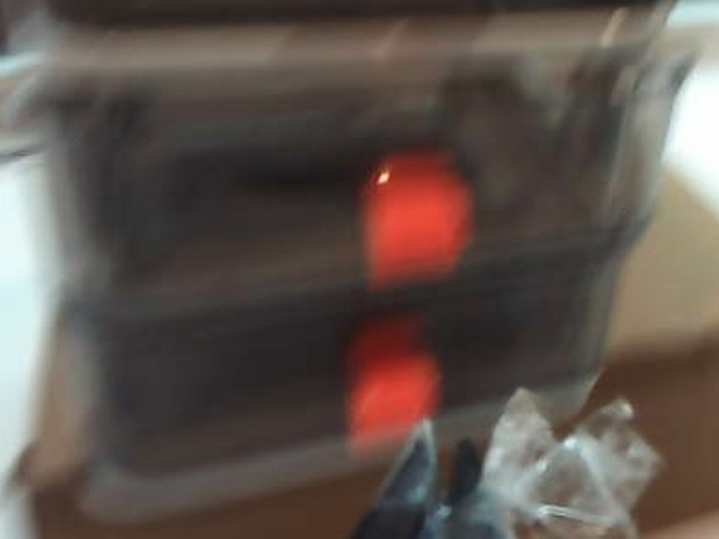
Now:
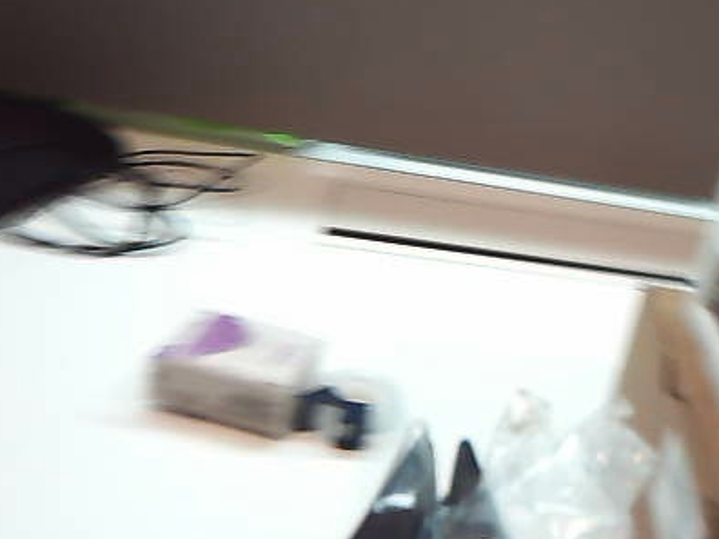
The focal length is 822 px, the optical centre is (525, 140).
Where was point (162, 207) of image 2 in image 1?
out of view
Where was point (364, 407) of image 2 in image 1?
out of view
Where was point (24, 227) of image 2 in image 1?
out of view
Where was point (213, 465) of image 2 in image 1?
out of view
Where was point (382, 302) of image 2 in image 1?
out of view
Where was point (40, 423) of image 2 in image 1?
out of view
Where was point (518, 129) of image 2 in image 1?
out of view
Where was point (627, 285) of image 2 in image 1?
hidden
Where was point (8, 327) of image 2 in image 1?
out of view
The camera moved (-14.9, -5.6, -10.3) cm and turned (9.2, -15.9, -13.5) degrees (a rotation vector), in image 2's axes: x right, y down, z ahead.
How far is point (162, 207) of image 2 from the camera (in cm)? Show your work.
In image 1: out of view, so can't triangulate
Depth by eye ≈ 63.2 cm
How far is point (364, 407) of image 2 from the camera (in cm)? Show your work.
In image 1: out of view, so can't triangulate
Depth by eye ≈ 43.8 cm
